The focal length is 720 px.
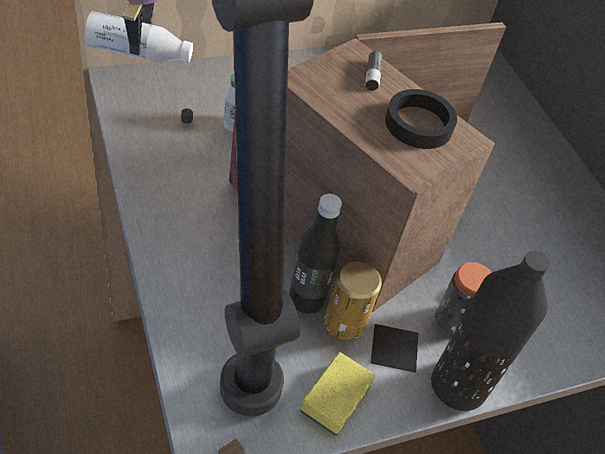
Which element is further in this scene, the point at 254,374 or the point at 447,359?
the point at 447,359

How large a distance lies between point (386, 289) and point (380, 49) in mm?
388

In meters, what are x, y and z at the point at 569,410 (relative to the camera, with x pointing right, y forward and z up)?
(0.608, 1.632, -0.416)

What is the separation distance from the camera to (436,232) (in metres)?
1.109

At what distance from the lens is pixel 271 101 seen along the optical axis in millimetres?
690

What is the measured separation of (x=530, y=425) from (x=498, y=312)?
1.044 m

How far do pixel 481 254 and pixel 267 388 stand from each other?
479 mm

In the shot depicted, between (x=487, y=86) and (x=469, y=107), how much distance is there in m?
0.254

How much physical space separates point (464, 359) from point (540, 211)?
1.583ft

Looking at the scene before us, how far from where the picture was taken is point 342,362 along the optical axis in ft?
3.428

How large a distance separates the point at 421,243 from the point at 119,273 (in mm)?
1116

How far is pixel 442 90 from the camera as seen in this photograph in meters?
1.293

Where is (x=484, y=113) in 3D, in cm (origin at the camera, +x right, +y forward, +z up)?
(38.3, 151.3, 24.0)

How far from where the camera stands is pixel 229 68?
1.493m

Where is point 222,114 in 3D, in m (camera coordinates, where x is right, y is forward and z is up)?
(-0.154, 1.399, 0.217)

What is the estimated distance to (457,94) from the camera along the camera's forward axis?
4.308ft

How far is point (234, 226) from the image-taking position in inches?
48.26

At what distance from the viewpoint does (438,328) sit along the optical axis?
1.148m

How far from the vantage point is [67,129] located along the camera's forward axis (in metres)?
2.616
